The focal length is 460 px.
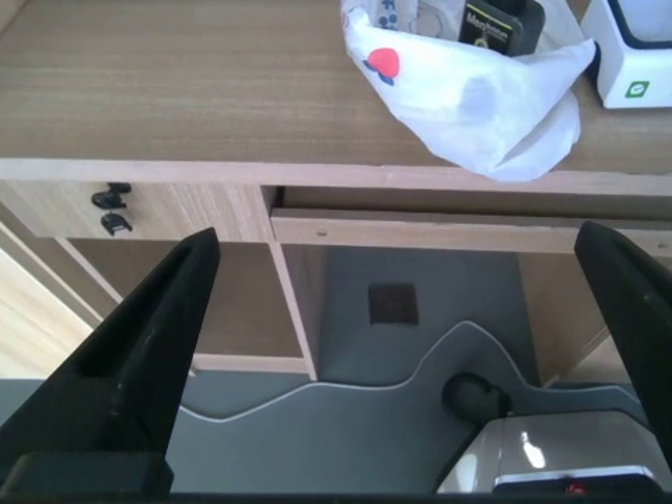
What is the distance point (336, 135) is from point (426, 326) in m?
0.683

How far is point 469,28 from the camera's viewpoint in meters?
0.372

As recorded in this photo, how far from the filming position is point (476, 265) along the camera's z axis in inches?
42.95

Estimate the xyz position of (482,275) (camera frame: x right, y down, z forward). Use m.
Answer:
(0.344, 0.055, 1.075)

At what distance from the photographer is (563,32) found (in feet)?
1.403

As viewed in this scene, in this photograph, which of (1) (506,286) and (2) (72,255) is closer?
(2) (72,255)

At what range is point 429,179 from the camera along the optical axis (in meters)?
0.401

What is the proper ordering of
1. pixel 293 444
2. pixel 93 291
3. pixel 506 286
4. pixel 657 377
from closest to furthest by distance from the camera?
pixel 657 377 → pixel 93 291 → pixel 293 444 → pixel 506 286

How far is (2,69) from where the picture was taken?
1.563ft

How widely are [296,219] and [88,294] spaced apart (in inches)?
14.63

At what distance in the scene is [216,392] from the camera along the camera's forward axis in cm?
94.3

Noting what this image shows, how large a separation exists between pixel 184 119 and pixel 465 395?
0.755 meters

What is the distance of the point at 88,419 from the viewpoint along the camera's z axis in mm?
74

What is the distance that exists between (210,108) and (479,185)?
0.258 m

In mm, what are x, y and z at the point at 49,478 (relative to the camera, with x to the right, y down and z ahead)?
(-40, 31, 64)

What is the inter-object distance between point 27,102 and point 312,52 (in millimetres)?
281

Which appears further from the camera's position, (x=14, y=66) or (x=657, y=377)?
(x=14, y=66)

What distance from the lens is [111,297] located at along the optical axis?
0.704 meters

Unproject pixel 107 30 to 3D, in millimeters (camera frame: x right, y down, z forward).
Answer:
(-251, -243, 509)

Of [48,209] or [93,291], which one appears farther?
[93,291]

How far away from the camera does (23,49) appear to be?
493mm

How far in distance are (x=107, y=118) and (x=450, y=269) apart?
0.829m

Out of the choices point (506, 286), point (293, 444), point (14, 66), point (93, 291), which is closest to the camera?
point (14, 66)
